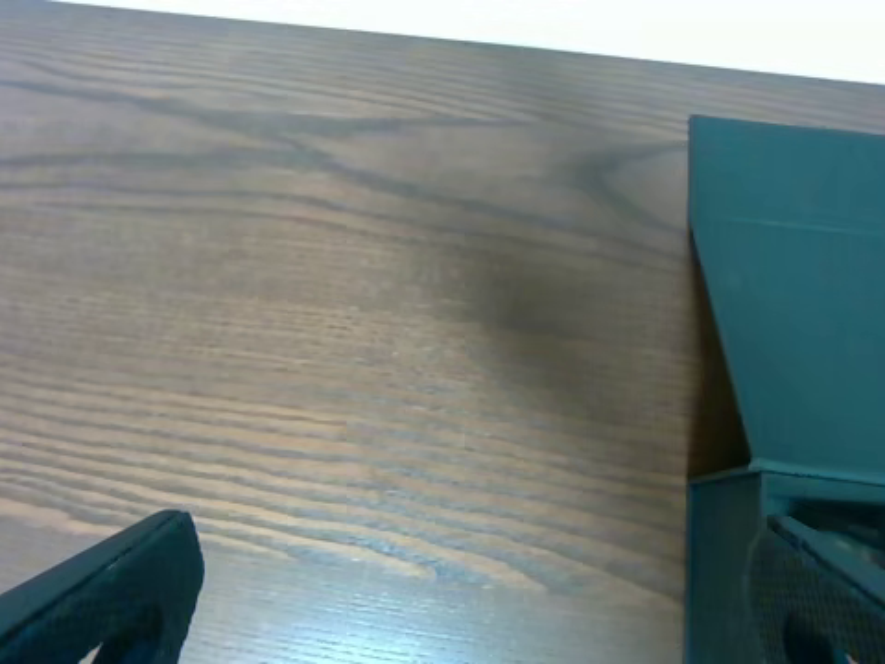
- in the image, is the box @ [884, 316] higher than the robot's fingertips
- yes
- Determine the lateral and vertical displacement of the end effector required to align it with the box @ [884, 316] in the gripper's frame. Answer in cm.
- 22.7 cm right / 6.3 cm down
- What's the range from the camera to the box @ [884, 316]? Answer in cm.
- 32.5 cm
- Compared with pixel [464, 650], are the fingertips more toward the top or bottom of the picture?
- top
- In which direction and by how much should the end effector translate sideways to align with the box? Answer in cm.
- 22.7 cm right
